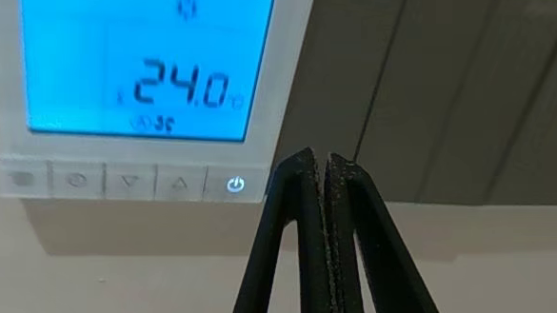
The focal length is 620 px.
real distance the spot at pixel column 93, row 68 to the spot at pixel column 428, row 90 ... 4.2 in
3D distance between the spot at pixel column 357, row 77 and the spot at pixel column 109, row 236 ... 4.4 in
the spot at pixel column 119, row 61 camera range ... 7.0 in
the spot at pixel column 444, row 65 to the spot at pixel column 119, row 61 straight line ... 4.0 in
